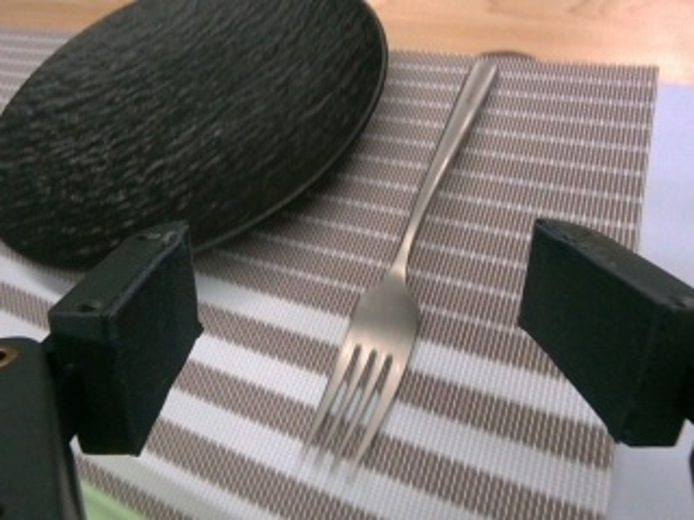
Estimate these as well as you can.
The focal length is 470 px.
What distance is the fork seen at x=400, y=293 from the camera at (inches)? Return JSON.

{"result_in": 6.7}

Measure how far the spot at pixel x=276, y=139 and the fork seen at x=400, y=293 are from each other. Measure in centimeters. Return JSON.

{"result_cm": 9.4}

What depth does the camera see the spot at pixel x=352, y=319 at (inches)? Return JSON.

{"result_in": 6.6}

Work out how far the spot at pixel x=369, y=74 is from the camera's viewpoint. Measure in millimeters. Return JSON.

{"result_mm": 207}

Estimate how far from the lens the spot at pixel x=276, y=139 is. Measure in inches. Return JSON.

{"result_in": 8.3}

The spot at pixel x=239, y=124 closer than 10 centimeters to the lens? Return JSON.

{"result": false}

